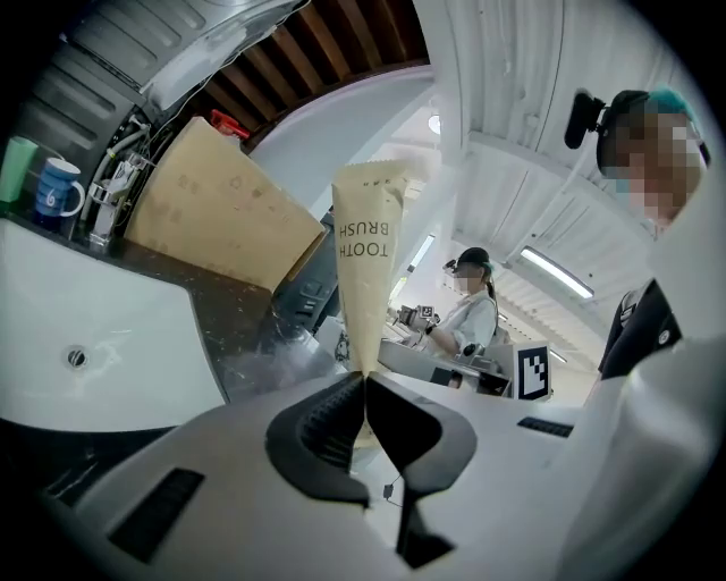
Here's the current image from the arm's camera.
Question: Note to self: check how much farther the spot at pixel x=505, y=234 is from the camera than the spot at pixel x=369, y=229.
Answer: 193.9 centimeters

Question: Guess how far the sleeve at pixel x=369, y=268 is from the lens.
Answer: 10.2 centimeters

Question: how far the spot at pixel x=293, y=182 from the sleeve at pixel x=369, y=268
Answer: 105.9 centimeters

